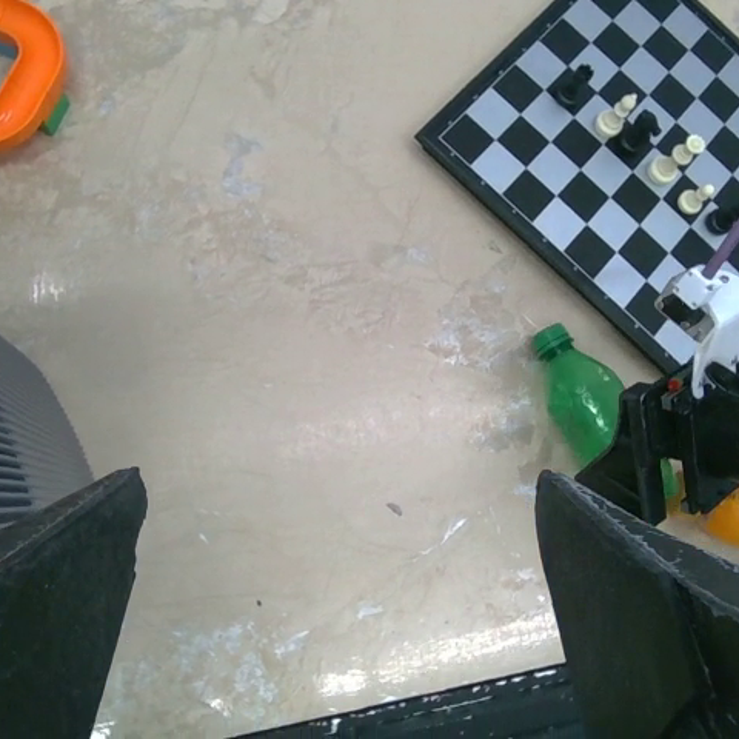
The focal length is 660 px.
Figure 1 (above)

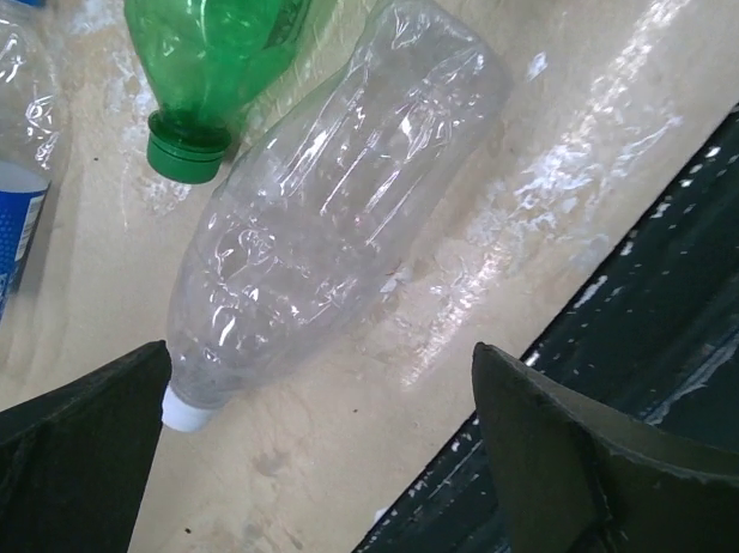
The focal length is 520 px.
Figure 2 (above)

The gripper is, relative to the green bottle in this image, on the right.
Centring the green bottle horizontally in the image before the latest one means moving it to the left.
